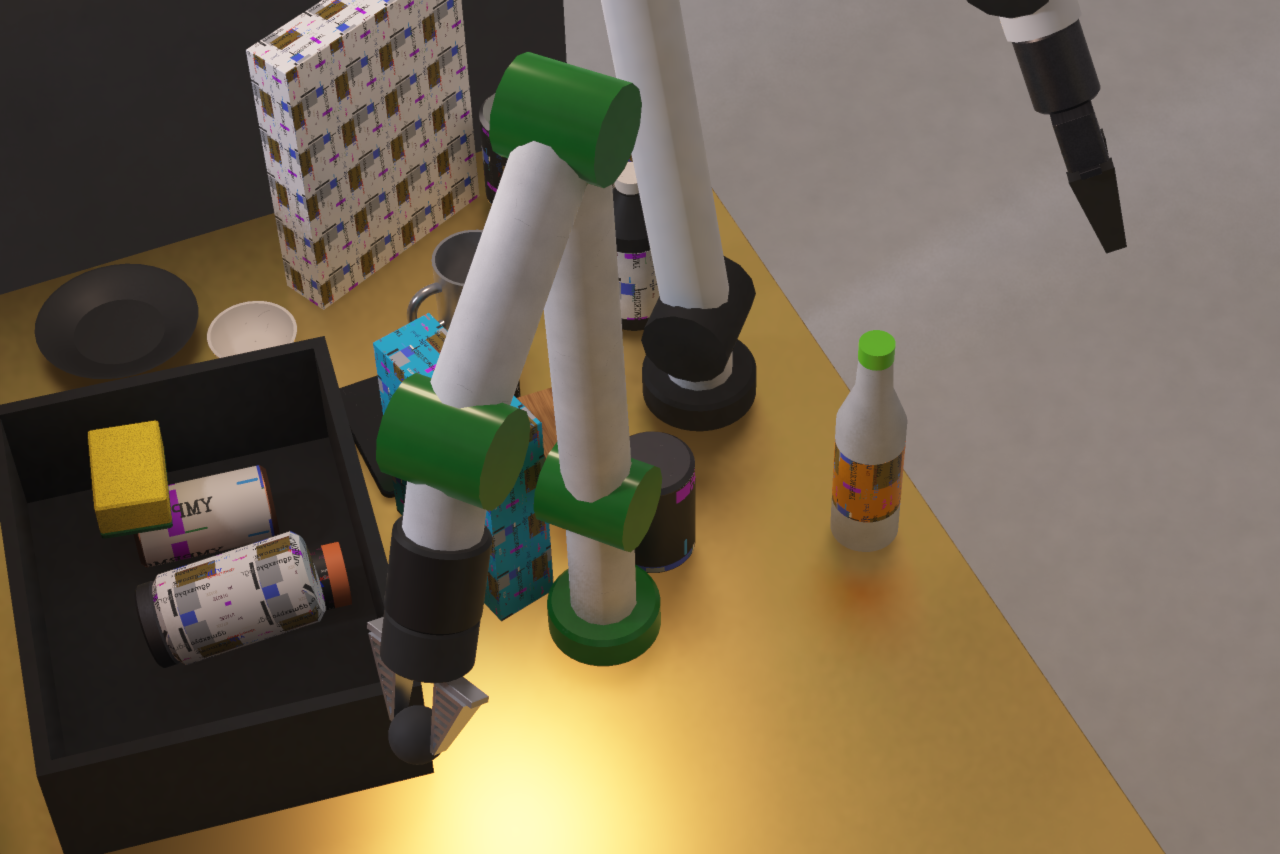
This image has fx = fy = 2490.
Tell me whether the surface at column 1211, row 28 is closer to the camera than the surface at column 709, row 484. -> No.
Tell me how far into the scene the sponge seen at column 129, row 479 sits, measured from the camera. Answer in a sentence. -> Its depth is about 2.11 m.
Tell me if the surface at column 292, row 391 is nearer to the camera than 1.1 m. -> No.
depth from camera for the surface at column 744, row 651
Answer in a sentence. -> It's about 2.11 m away.
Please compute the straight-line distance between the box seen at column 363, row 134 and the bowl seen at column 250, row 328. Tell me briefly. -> Straight line: 0.22 m.
